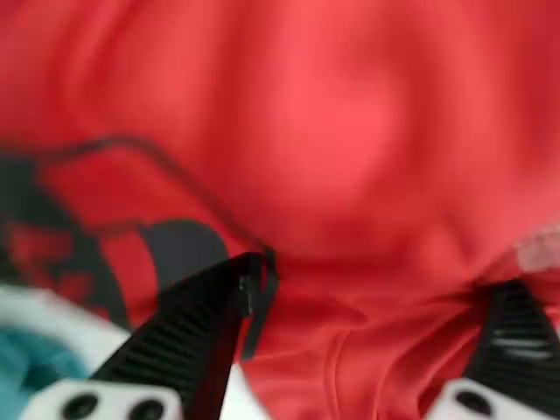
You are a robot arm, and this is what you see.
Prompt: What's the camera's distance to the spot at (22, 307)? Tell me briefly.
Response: Somewhere near 0.167 metres.

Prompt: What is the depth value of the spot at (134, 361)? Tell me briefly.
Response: Estimated at 0.085 metres.

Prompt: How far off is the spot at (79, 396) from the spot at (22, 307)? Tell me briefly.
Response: Best guess: 0.119 metres.

